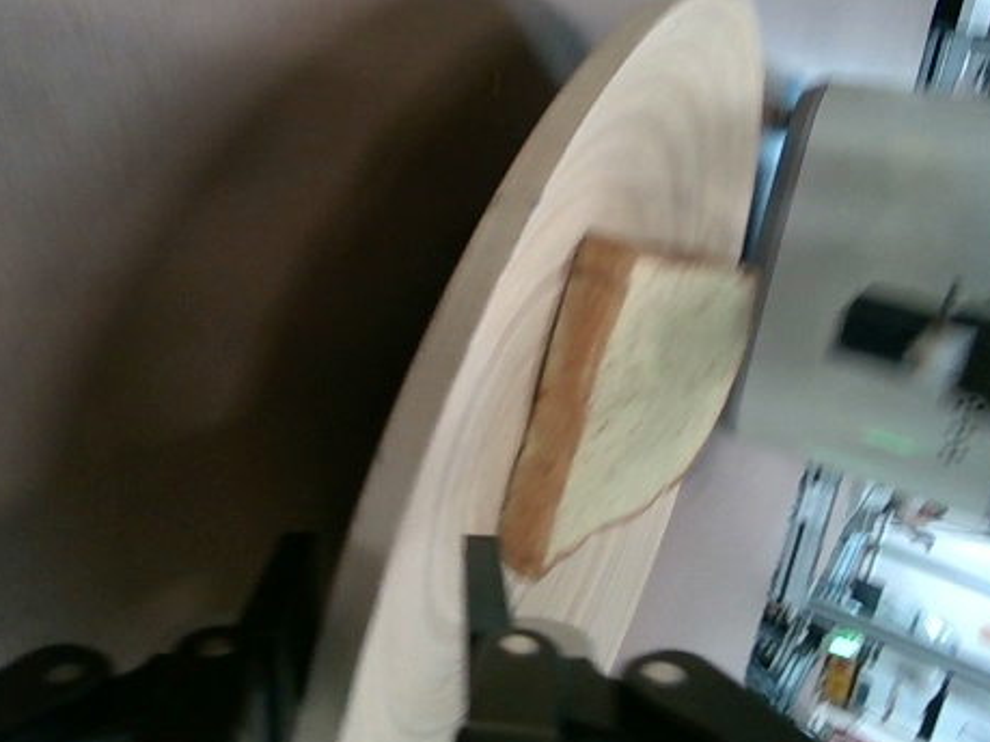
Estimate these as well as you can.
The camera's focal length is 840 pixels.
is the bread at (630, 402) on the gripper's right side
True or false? True
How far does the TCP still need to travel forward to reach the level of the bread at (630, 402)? Around 10.0 centimeters
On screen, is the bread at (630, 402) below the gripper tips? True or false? False
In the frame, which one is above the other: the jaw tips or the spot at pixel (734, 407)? The spot at pixel (734, 407)
